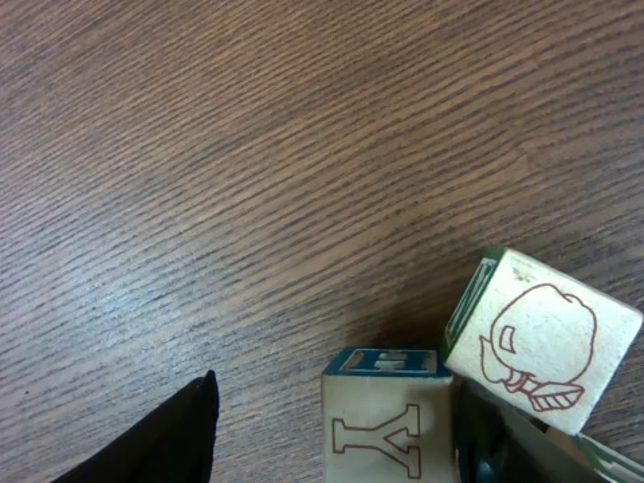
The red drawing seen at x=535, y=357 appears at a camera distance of 9.0 cm.
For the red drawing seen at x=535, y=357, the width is 2.0 cm.
